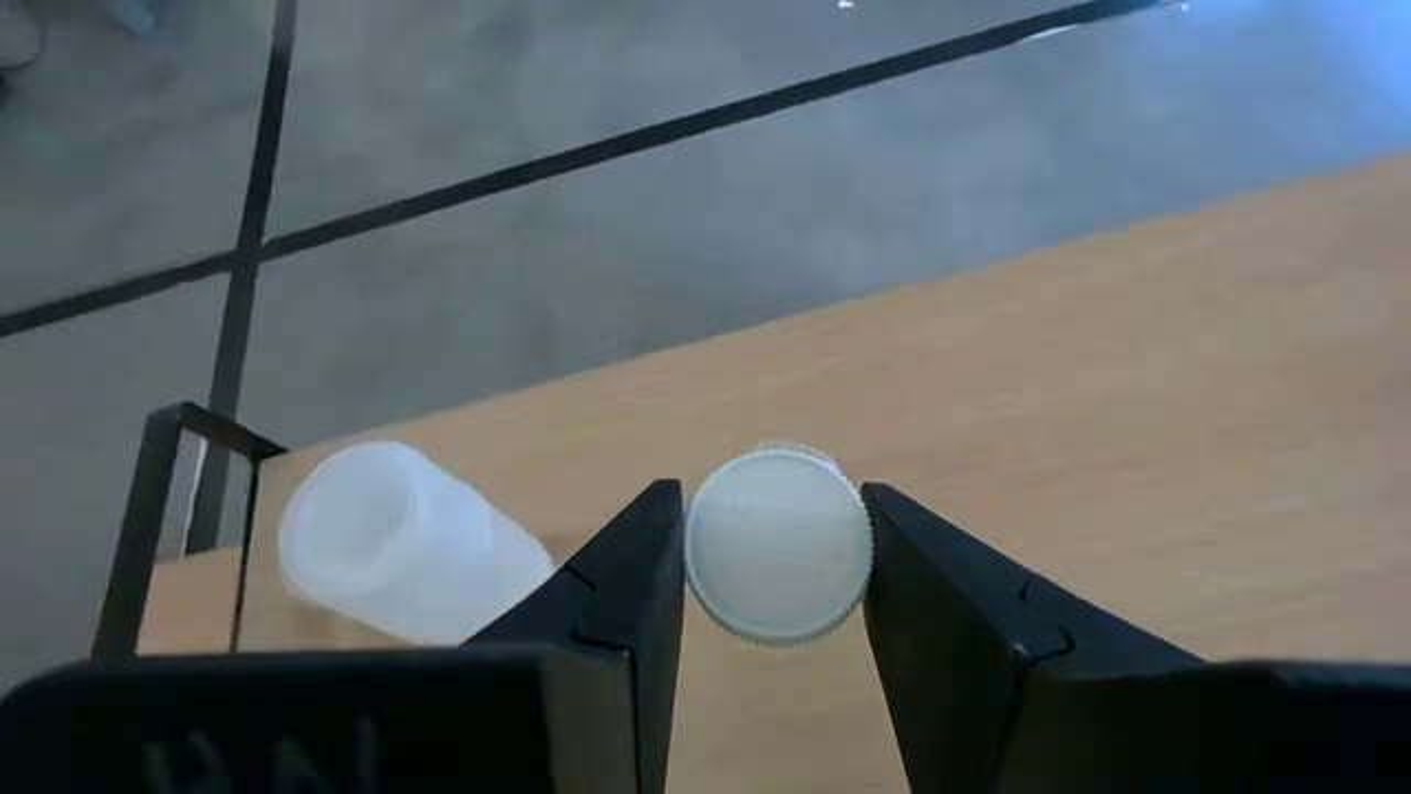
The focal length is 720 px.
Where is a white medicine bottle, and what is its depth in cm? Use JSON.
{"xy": [777, 548], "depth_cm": 9.7}
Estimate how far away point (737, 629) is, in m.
0.09
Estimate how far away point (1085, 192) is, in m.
1.39
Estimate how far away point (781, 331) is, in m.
0.20
